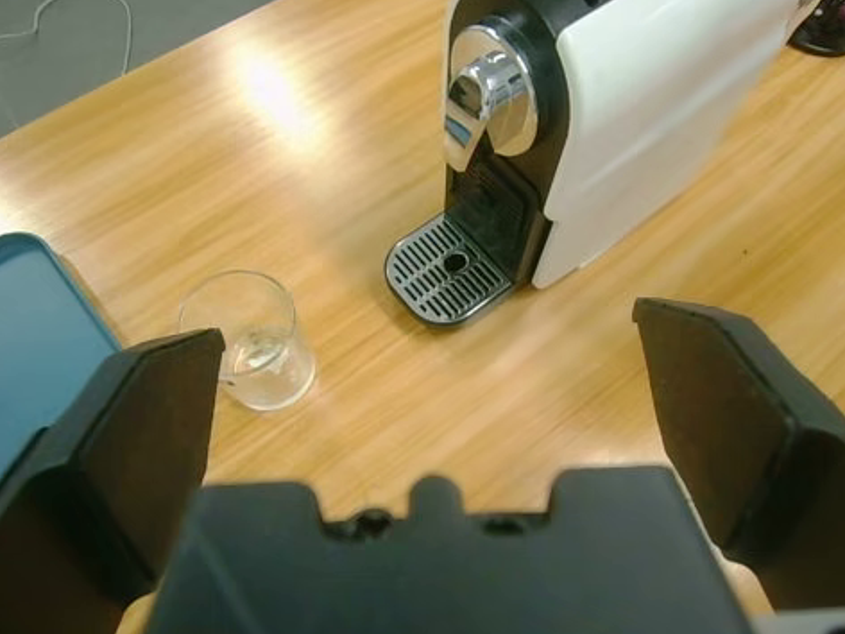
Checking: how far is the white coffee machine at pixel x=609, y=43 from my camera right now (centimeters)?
24.1 centimeters.
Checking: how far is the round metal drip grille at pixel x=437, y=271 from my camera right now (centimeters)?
40.5 centimeters.
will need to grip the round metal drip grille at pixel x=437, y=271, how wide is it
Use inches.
3.2 inches.
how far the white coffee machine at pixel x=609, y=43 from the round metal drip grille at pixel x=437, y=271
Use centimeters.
19.4 centimeters.
